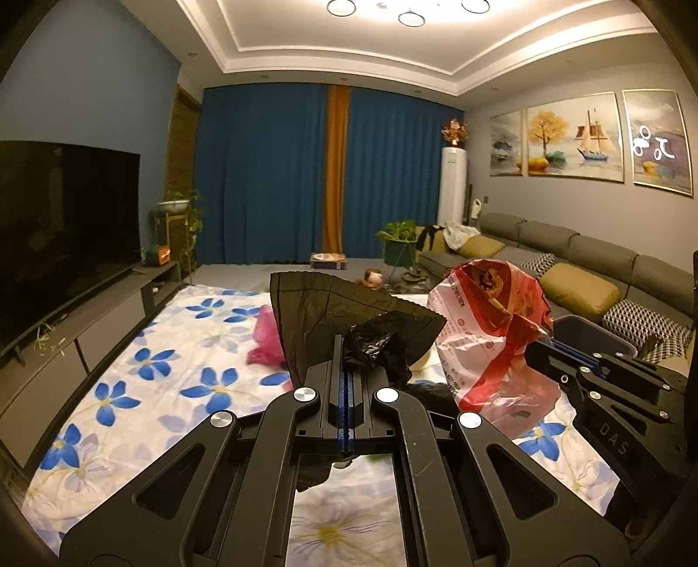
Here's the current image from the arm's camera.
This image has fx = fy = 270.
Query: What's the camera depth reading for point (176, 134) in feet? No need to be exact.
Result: around 7 feet
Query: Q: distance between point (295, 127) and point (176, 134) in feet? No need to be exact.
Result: around 5 feet
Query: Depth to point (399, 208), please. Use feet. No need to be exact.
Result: around 11 feet
